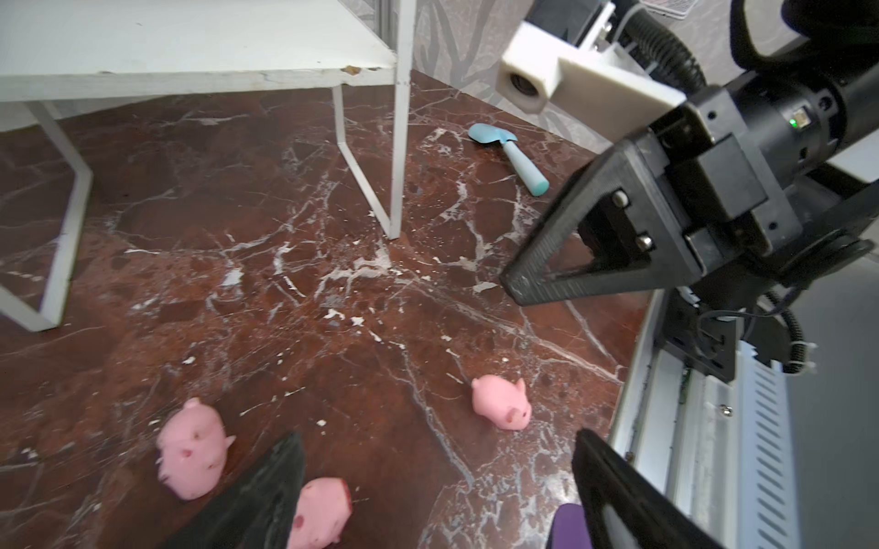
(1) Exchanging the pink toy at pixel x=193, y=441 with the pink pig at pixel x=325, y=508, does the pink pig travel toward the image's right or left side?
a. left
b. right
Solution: a.
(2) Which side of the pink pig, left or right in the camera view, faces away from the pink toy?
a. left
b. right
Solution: b.
